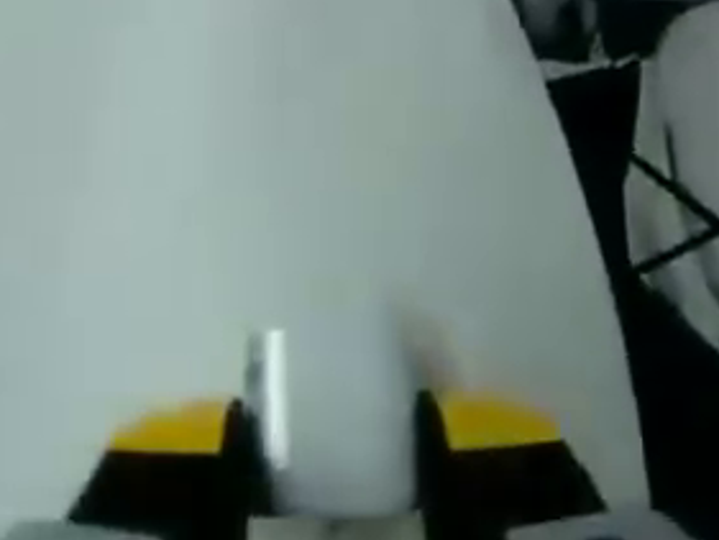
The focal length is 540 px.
At what distance from the camera does the spot at pixel (321, 405) appear, in millimetres?
108 mm
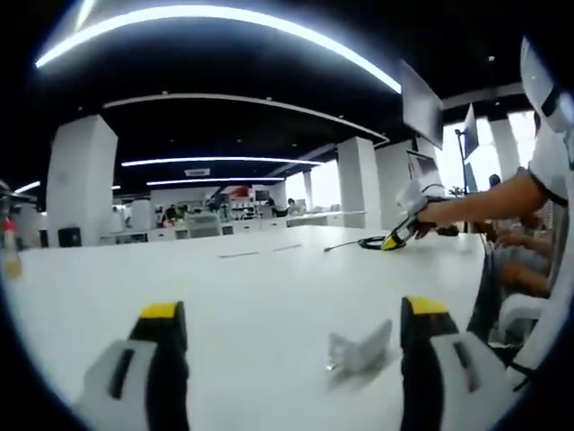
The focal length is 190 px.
At what distance from the camera does the spot at pixel (348, 344) appear, in millimetres?
97 mm
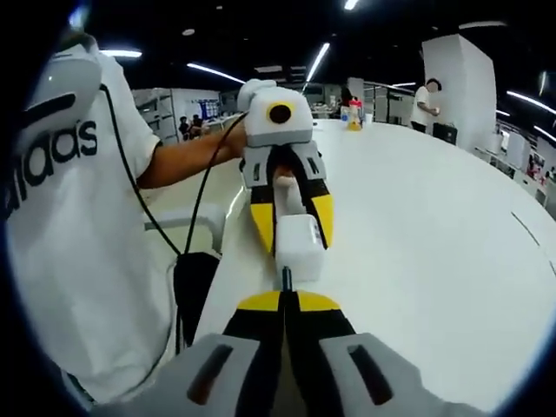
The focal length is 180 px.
At what distance from the camera does the spot at pixel (284, 76) appear, in millimetres?
5103 mm
